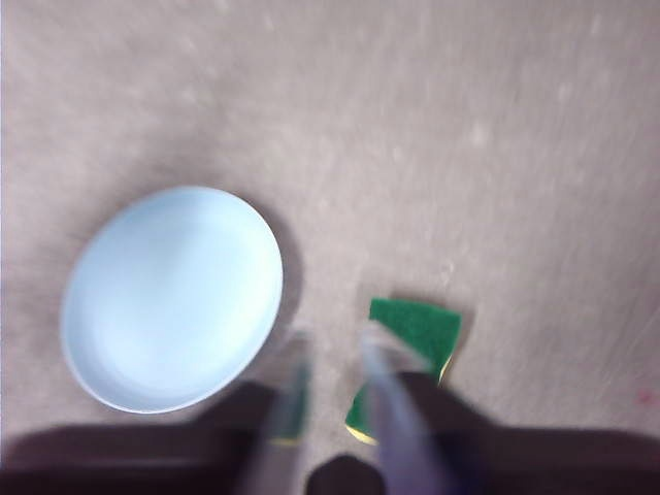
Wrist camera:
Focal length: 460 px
The span of the plate at column 170, row 294 from edge to edge is 20.0 cm.
When the sponge at column 419, row 326 and the plate at column 170, row 294 are compared by distance to the camera, the closer is the sponge.
